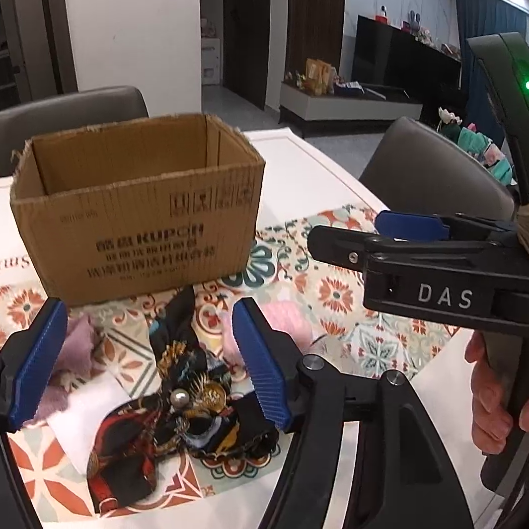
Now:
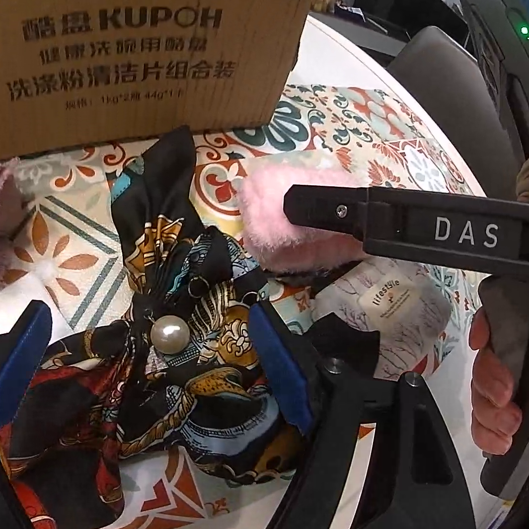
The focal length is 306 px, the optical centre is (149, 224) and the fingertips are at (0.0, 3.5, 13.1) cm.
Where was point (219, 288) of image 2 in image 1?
[202, 375]
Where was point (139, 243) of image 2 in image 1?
[163, 355]
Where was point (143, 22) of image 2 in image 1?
[160, 238]
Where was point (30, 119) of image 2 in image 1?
[99, 285]
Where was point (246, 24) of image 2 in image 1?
[219, 226]
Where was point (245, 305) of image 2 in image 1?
[214, 382]
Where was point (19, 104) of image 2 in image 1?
[94, 279]
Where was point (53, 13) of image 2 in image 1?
[112, 238]
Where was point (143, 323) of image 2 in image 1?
[166, 393]
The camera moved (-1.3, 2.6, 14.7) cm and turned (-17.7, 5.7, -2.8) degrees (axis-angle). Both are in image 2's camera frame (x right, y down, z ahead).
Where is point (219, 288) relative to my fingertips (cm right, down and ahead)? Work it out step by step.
Same point in image 1: (202, 375)
Lens distortion: too large to triangulate
Depth ≈ 11.9 cm
Right of the camera = (x - centre x) · depth / focal length = (219 - 149) · 11.9 / 306 = 2.7 cm
Down from the camera = (y - centre y) · depth / focal length = (288 - 224) · 11.9 / 306 = 2.5 cm
Offset = (right, down, depth) - fingertips = (2.7, 2.5, 11.9) - (0.0, 3.5, 13.1) = (2.7, -1.0, -1.2) cm
Between the fingers? maybe
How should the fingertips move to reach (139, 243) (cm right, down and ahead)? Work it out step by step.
Same point in image 1: (163, 355)
Lens distortion: too large to triangulate
Depth ≈ 13.8 cm
Right of the camera = (x - centre x) · depth / focal length = (139 - 149) · 13.8 / 306 = -0.5 cm
Down from the camera = (y - centre y) · depth / focal length = (243 - 224) · 13.8 / 306 = 0.9 cm
Offset = (right, down, depth) - fingertips = (-0.5, 0.9, 13.8) - (0.0, 3.5, 13.1) = (-0.5, -2.6, 0.7) cm
Between the fingers? no
